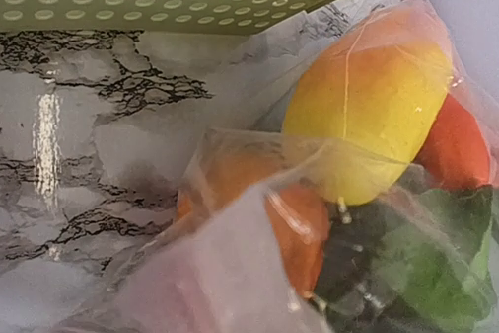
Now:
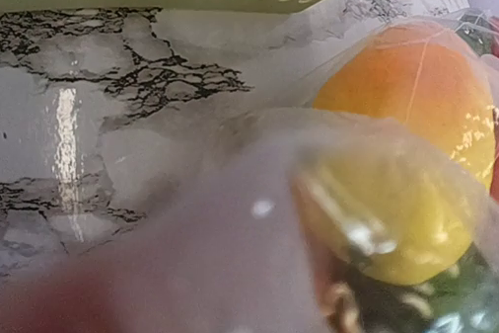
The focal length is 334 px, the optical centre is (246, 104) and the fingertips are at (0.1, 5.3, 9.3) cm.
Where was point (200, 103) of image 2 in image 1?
[171, 106]
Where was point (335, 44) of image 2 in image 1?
[290, 61]
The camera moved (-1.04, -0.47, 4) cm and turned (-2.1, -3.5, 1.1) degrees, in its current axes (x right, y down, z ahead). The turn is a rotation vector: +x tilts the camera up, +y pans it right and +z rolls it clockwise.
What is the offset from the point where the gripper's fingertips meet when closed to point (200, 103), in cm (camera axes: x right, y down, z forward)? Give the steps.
Match in image 1: (171, 106)
Lens distortion: small
Corrected for the turn = (171, 106) rotated by (2.1, 3.5, -1.1) degrees = (192, 95)
Shift in x = 192 - 200 = -8 px, too small to triangulate
Depth ~ 14.6 cm
Right of the camera = (x - centre x) * depth / focal length = (200 - 246) * 14.6 / 334 = -2.0 cm
Down from the camera = (y - centre y) * depth / focal length = (103 - 104) * 14.6 / 334 = 0.0 cm
Offset = (right, down, depth) - fingertips = (-2.0, 0.0, 14.6) - (0.1, 5.3, 9.3) = (-2.1, -5.3, 5.3) cm
Is that point where the fingertips would close? no
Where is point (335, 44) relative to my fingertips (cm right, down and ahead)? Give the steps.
Match in image 1: (290, 61)
Lens distortion: too large to triangulate
Depth ~ 21.5 cm
Right of the camera ~ 6.0 cm
Down from the camera ~ -4.0 cm
Offset = (right, down, depth) - fingertips = (6.0, -4.0, 21.5) - (0.1, 5.3, 9.3) = (5.9, -9.3, 12.2) cm
Is that point where the fingertips would close? no
